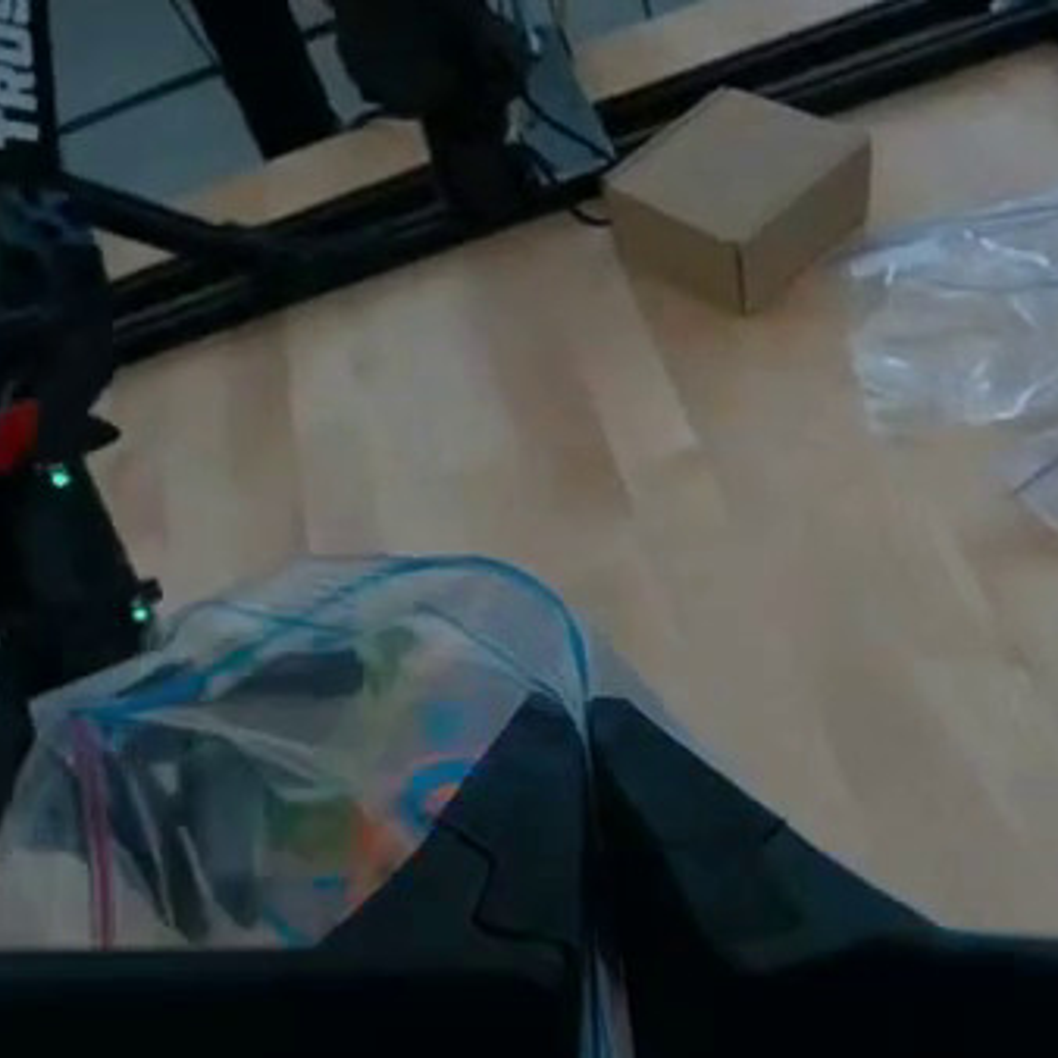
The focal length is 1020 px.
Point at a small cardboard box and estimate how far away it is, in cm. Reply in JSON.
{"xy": [737, 198], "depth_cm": 54.2}
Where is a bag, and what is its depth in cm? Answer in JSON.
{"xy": [1031, 314], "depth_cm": 50.5}
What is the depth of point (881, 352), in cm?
51.9
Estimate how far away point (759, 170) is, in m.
0.550
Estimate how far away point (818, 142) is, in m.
0.550
